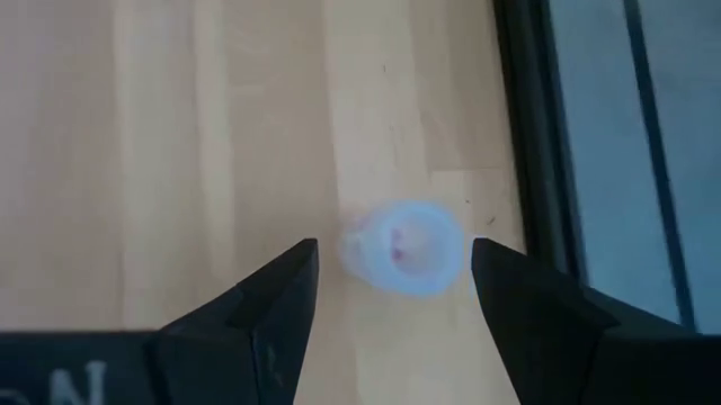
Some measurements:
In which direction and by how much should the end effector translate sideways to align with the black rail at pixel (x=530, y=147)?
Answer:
From here, 0.078 m to the right.
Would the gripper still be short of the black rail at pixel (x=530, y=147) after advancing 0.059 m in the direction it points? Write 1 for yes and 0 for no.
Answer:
1
